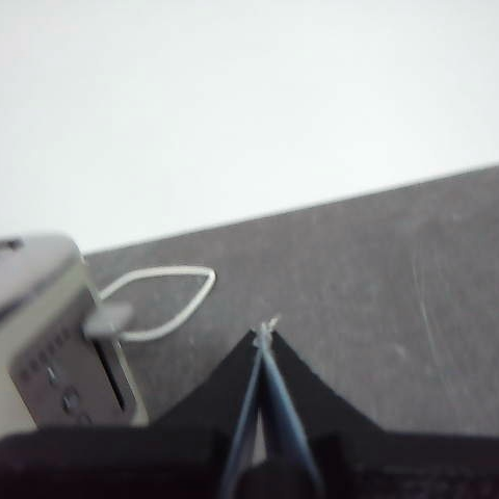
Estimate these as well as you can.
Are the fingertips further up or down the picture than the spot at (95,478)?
up

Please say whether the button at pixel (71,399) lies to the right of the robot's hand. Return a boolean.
false

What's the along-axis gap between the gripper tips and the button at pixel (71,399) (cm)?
12.2

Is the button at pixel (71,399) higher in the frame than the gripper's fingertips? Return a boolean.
false

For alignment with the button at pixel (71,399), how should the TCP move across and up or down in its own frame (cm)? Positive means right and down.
[-12.3, 12.0]

